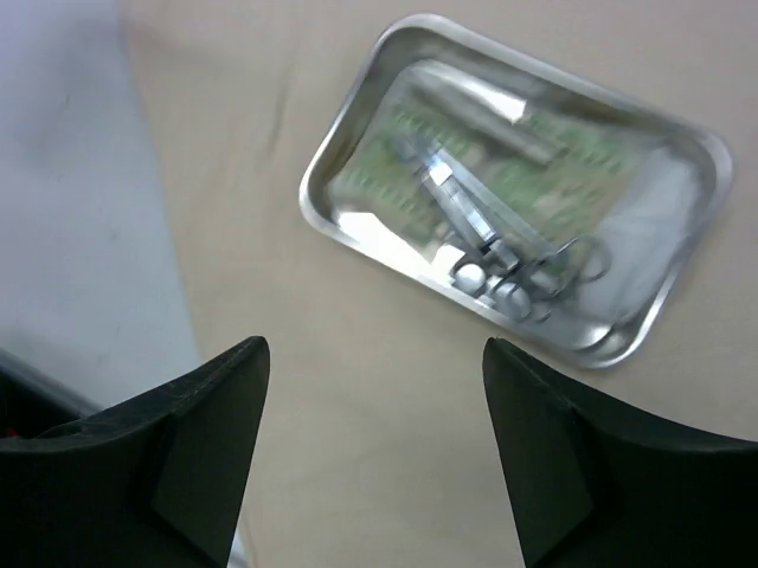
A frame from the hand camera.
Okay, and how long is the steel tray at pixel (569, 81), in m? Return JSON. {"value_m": 0.263}
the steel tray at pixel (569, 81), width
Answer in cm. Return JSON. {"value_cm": 17.8}
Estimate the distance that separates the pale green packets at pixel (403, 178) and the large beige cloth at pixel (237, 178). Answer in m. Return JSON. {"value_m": 0.133}
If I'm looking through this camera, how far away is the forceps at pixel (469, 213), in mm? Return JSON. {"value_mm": 332}
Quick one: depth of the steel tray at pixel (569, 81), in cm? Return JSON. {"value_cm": 32.2}
